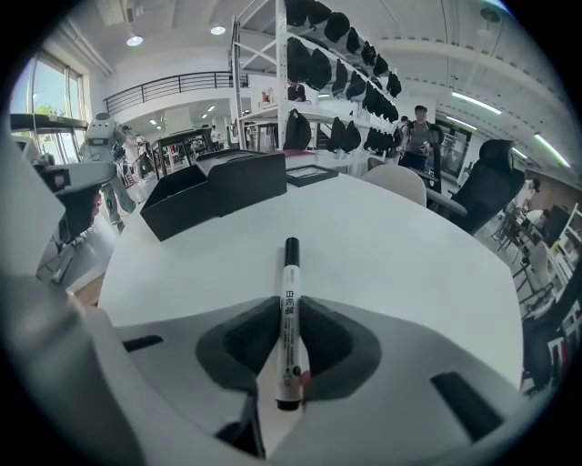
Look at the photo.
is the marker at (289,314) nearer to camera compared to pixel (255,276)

yes

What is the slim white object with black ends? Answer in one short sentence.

It is a marker pen.

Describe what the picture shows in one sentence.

A gripper holds a marker over a white table with black open boxes on it, in a bright room with tall shelves, chairs and a person in the background.

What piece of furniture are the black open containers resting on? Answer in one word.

Table

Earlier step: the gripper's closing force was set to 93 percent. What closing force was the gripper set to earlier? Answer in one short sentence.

The gripper's closing force was set to 93 percent.

